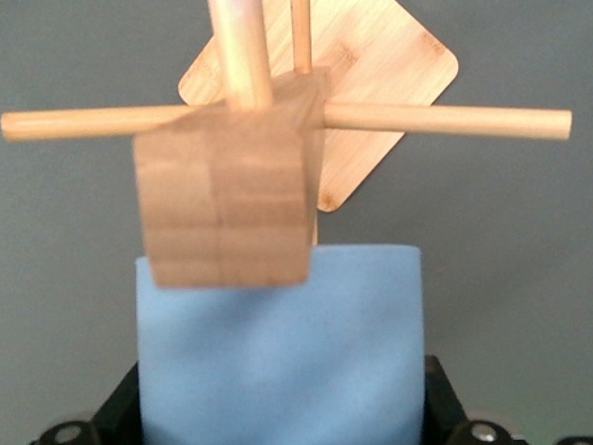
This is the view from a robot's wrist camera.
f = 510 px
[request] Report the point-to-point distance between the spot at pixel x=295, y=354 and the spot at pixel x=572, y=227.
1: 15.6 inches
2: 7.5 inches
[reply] 1
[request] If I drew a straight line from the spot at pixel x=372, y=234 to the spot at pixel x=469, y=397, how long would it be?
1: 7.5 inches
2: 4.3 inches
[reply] 1
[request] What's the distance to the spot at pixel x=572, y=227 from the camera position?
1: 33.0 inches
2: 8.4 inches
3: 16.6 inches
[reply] 3
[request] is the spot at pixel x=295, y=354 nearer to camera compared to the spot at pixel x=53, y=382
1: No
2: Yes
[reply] 2
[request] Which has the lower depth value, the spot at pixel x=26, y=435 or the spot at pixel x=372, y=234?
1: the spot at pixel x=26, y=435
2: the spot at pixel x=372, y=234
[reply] 2
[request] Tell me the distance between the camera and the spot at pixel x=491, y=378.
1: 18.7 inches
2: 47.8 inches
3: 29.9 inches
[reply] 1
